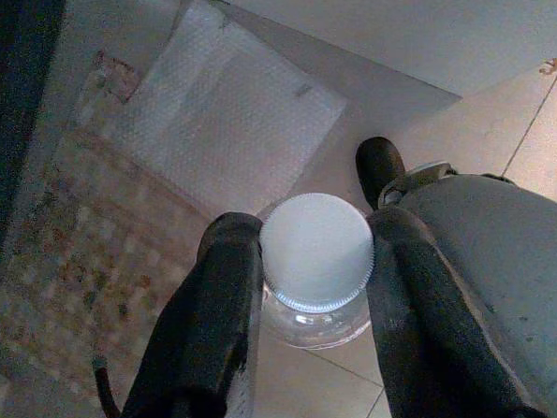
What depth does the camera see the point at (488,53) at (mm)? roughly 384 mm
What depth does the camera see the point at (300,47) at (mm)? roughly 582 mm
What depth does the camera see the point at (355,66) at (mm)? roughly 576 mm
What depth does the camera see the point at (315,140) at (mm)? roughly 597 mm
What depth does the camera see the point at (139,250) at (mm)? roughly 690 mm
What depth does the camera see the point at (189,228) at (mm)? roughly 660 mm
